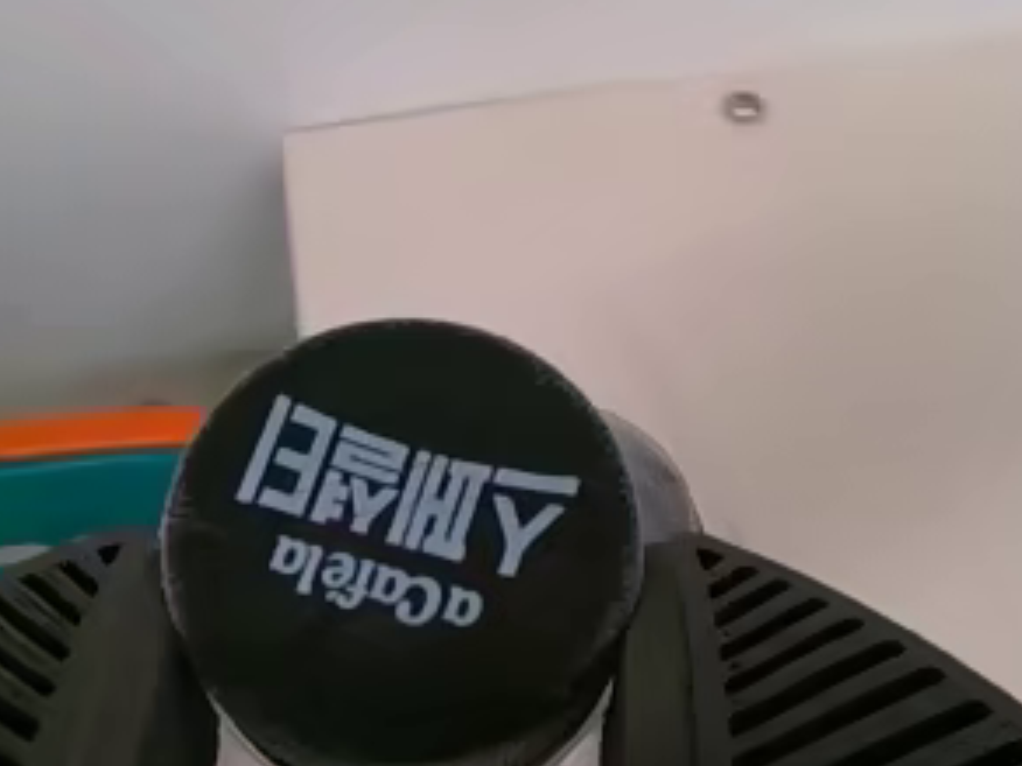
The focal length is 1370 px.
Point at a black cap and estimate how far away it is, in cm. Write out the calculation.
Pixel: (404, 529)
Endpoints: (166, 563), (638, 563)
Apparent size = 638 - 166 = 472 px
Actual size: about 3.8 cm
Distance = focal length * actual size / apparent size = 1370 * 3.8 / 472 = 11.0 cm
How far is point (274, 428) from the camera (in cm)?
11.4
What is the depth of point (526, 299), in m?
0.469
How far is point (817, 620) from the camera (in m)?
0.109
